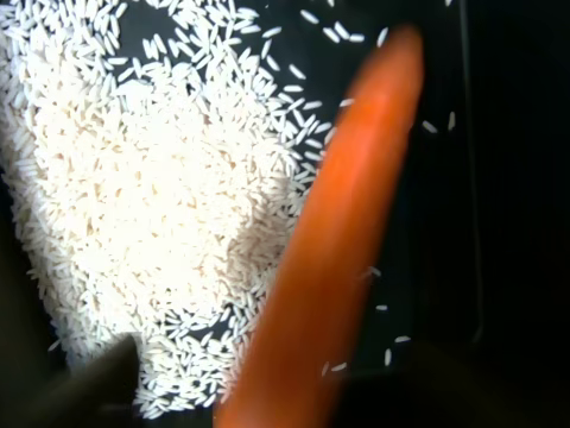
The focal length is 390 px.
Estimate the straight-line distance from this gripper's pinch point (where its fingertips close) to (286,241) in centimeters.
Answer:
5.4

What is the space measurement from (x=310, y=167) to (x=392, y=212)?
0.036 m

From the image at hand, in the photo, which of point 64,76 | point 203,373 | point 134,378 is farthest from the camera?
point 203,373

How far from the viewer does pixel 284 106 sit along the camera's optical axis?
0.439 feet

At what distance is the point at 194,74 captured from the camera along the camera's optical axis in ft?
0.427

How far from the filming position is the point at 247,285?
0.146 meters

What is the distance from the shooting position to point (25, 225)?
137 mm

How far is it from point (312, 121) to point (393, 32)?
41 millimetres

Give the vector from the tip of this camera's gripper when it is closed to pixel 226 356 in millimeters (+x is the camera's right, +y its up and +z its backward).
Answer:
(-20, -22, -55)

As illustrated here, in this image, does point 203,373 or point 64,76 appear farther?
point 203,373

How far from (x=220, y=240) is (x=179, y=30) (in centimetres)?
7.3

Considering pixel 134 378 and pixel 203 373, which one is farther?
pixel 203 373

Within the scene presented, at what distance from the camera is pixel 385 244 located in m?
0.149

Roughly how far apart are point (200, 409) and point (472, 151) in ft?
0.478

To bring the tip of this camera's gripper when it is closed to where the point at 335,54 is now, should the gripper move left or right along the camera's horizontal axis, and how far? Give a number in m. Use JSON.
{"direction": "right", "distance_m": 0.020}

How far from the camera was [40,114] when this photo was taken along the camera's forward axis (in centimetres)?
13.0

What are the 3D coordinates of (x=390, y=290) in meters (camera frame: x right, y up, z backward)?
(0.042, -0.030, -0.153)

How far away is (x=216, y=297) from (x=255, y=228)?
0.100 ft

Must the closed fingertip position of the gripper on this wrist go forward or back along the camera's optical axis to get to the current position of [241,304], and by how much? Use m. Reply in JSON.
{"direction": "forward", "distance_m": 0.052}

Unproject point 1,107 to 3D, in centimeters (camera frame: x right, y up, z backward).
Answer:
(-9.7, 3.6, -12.9)

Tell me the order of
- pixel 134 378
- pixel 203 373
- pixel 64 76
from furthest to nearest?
pixel 203 373 → pixel 64 76 → pixel 134 378

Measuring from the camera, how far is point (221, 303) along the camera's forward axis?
0.144 meters

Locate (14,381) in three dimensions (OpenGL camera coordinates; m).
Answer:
(-0.098, -0.061, -0.137)

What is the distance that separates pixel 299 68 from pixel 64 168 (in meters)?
0.089

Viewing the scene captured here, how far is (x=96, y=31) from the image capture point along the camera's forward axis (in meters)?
0.125

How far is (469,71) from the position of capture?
0.453 ft
